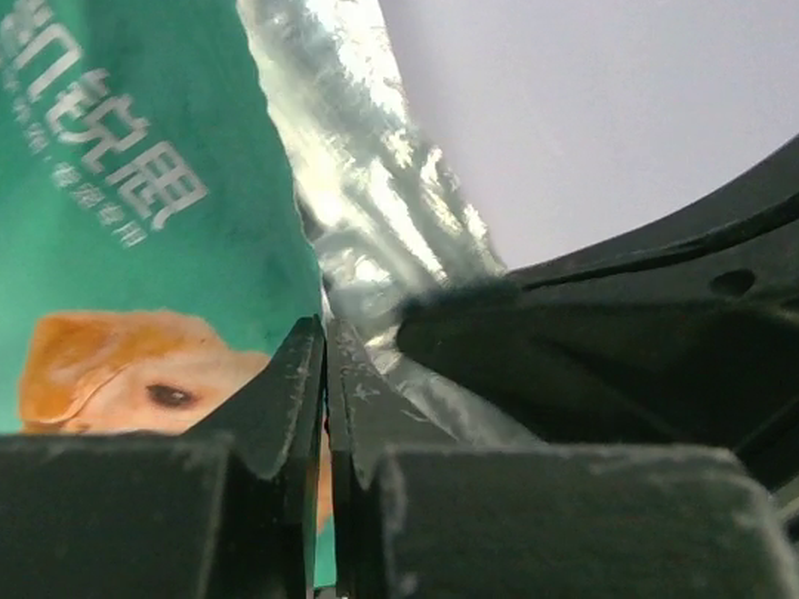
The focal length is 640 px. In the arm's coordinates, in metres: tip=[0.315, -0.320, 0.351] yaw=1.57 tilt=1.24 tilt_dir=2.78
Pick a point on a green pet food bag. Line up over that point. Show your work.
Green pet food bag: at (40, 274)
Where the gripper would land: (229, 338)
Offset right in the picture ≈ -0.037 m
Offset up in the picture ≈ 0.018 m
Picture right, in the arm's axes = (cos(yaw), sin(yaw)) = (cos(1.57), sin(1.57)) = (0.001, 1.000)
Picture up, in the arm's axes = (-sin(yaw), cos(yaw)) = (-1.000, 0.001)
Move = offset right * picture right + offset up * picture up = -0.037 * (0.001, 1.000) + 0.018 * (-1.000, 0.001) = (-0.018, -0.037) m
Target = tip + move = (0.315, -0.320) + (-0.018, -0.037) = (0.297, -0.357) m
Distance to move = sqrt((-0.018)^2 + (-0.037)^2) = 0.041 m
Lined up already (within 0.02 m)? 0.041 >= 0.02, so no
